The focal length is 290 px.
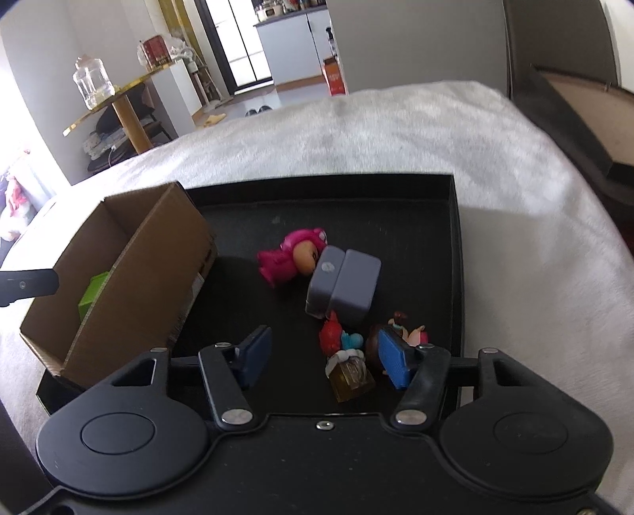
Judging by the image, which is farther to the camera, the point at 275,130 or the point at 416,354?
the point at 275,130

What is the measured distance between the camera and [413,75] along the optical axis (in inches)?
50.57

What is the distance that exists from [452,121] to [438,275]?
32.1 cm

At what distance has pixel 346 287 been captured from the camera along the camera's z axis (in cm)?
19.7

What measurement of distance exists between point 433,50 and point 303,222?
1452 millimetres

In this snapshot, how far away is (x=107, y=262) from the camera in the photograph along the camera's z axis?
0.29m

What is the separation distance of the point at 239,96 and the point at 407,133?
3094 millimetres

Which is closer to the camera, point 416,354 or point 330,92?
point 416,354

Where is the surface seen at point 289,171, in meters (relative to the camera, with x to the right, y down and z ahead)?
(-0.052, -0.129, 0.410)

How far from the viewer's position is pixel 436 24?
1.03 meters

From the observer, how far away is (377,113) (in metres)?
0.49

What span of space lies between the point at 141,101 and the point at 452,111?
1.68 m

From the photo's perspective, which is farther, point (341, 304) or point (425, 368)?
point (341, 304)

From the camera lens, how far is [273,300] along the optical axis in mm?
248

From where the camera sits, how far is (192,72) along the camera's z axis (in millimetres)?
2418

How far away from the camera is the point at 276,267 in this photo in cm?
24.0

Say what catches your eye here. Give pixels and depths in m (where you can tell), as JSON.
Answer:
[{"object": "pink figurine", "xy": [293, 258], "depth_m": 0.242}, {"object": "black tray", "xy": [456, 254]}, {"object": "grey two-part case", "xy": [345, 285], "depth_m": 0.198}, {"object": "red-haired figurine", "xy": [337, 337], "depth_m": 0.191}]

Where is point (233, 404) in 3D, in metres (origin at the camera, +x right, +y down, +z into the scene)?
(-0.022, 0.034, 0.060)
